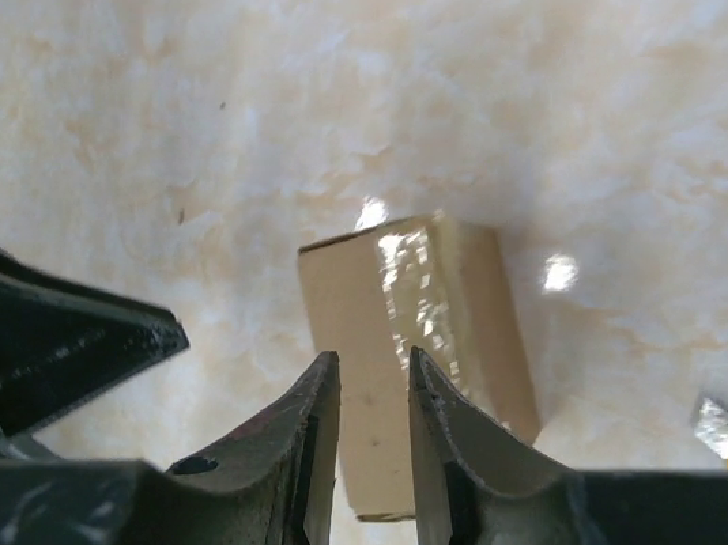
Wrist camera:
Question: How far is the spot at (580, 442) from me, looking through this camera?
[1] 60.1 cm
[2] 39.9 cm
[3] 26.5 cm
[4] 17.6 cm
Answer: 3

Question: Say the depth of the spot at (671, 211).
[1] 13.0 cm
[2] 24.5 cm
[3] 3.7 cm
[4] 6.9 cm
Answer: 2

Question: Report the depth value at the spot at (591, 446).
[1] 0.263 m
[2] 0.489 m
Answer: 1

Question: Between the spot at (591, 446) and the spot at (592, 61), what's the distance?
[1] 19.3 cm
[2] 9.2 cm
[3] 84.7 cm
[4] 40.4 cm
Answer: 1

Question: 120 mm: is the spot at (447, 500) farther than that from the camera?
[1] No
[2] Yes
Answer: 1

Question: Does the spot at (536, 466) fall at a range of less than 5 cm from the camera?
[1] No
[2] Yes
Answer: 1

